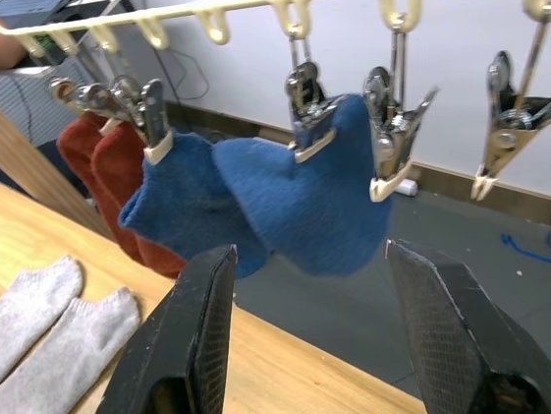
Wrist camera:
Input: camera to the spot at (184, 394) distance pls
Output: 2.4 inches
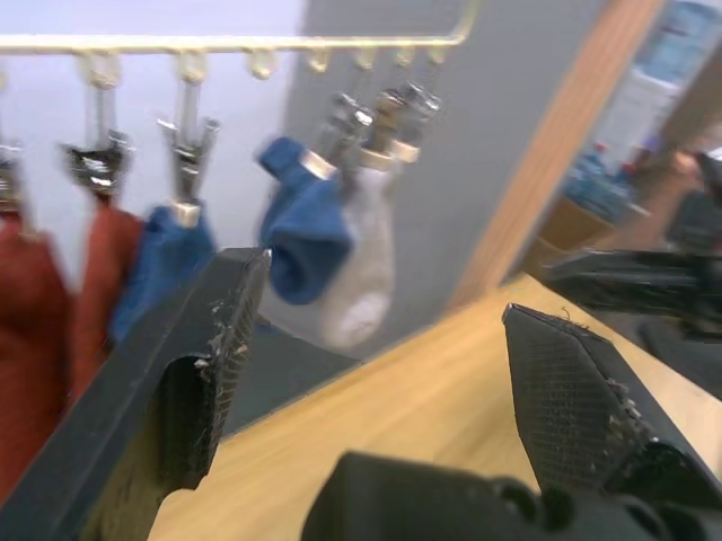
Input: camera to the spot at (183, 460) distance pls
Output: 2.6 inches
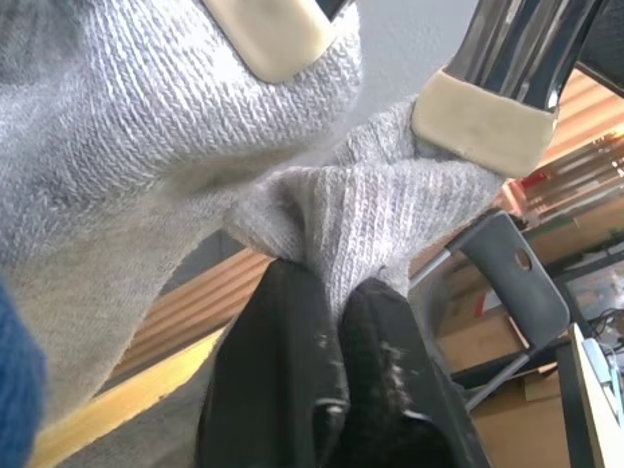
Input: camera to the spot at (530, 51) distance pls
Output: 3.6 inches
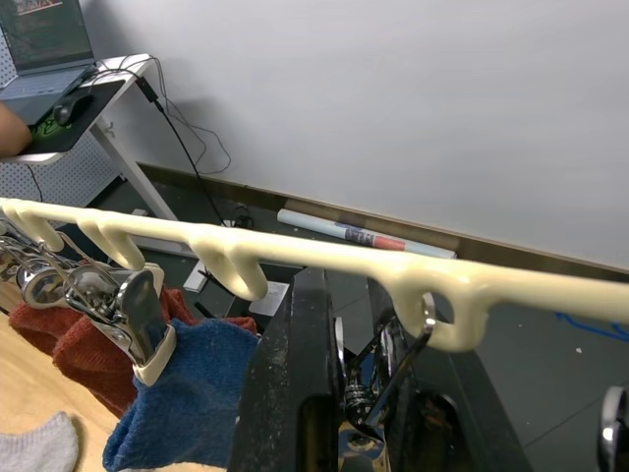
Input: camera to the spot at (142, 183) distance pls
Output: 41.4 inches
